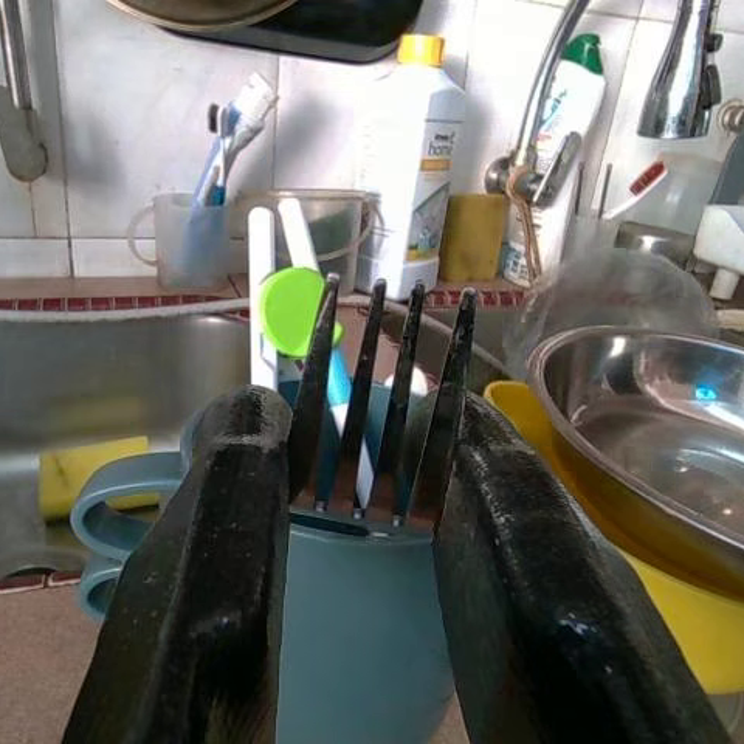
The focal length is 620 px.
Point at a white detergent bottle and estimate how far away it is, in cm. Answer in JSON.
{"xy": [413, 117], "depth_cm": 51.9}
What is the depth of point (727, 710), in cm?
19.3
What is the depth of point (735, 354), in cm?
24.4
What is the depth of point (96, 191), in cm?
55.7
